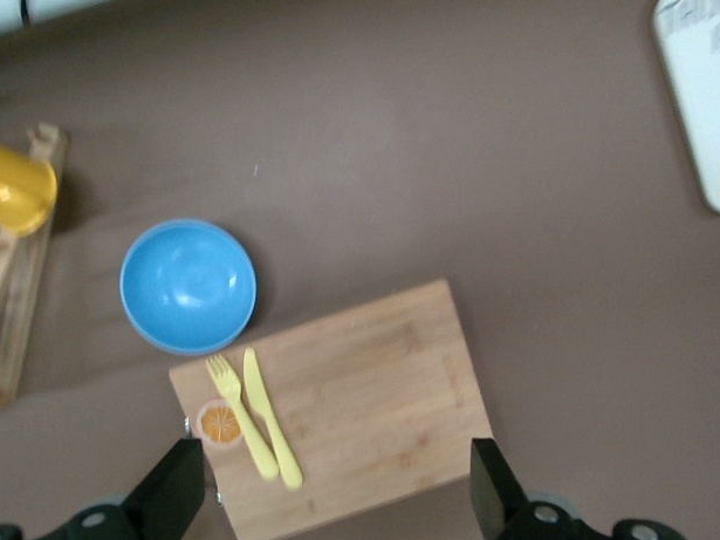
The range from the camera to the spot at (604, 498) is 22.1 in.
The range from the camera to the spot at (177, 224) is 17.6 in.
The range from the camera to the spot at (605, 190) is 20.3 in.
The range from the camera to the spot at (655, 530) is 3.6 in.
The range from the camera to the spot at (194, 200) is 19.6 in.
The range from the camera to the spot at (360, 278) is 20.3 in.
